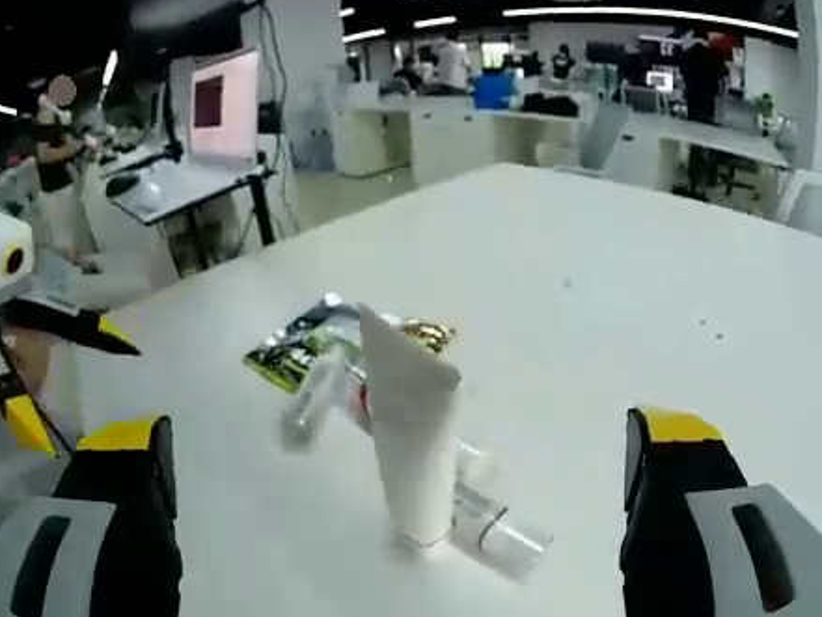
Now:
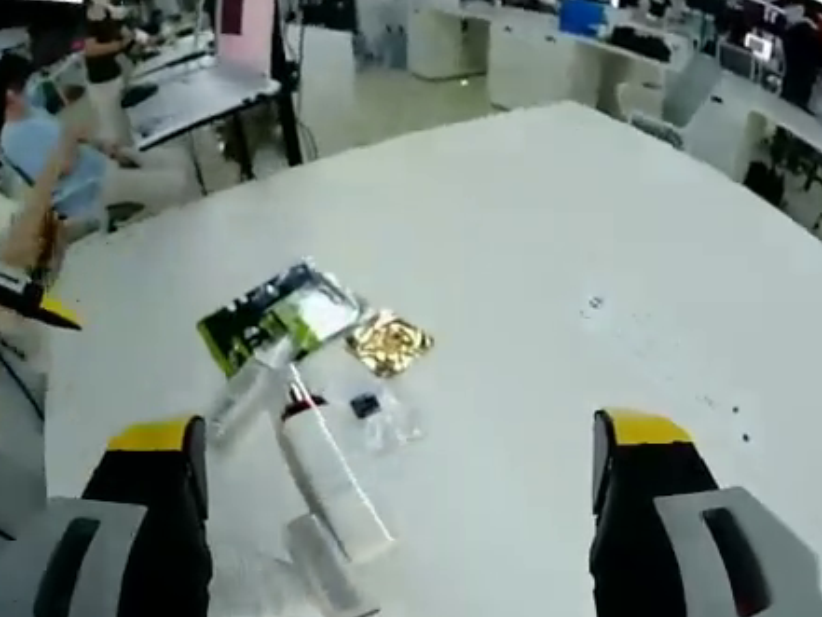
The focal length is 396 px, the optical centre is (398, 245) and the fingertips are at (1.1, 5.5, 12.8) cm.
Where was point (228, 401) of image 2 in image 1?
[306, 394]
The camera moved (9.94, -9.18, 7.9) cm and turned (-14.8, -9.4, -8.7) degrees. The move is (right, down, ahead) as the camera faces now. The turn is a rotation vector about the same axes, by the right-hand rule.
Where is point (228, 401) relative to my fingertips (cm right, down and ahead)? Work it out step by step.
In image 1: (306, 394)
Lens distortion: too large to triangulate
Depth ≈ 28.0 cm
Right of the camera ≈ -13.7 cm
Down from the camera ≈ 12.6 cm
Offset = (right, down, depth) − fingertips = (-13.7, 12.6, 28.0) − (1.1, 5.5, 12.8) = (-14.8, 7.1, 15.2) cm
Would closing now pinch that exact spot? no
